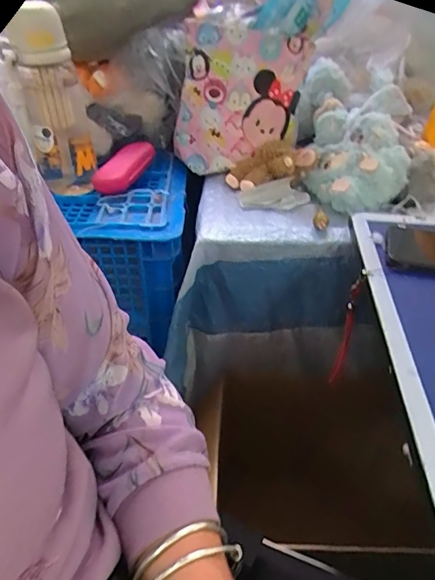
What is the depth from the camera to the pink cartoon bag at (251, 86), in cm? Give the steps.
Edge pixels: (204, 16), (204, 175)
Real size across the line of sight ≈ 23.8 cm
Size in the image = 175 − 16 = 159 px
Focal length ≈ 470 px
Distance from the camera = focal length × real size ÷ size in the image = 470 × 23.8 ÷ 159 = 70.4 cm
